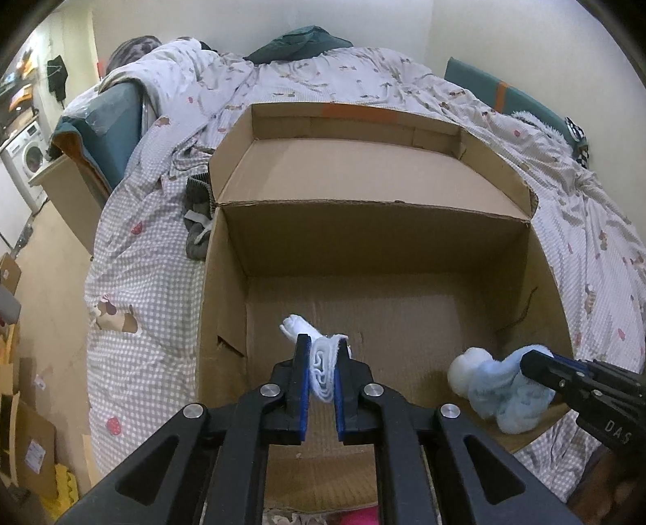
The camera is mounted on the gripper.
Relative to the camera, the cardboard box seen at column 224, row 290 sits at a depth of 6.3 in.
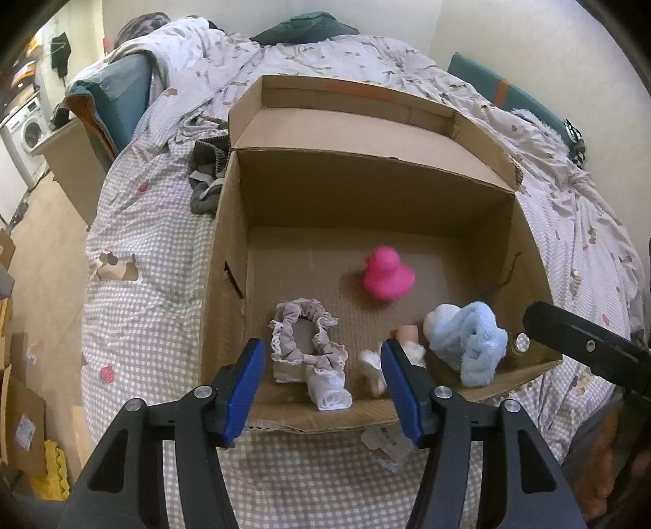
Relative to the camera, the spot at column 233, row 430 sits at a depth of 2.6 in.
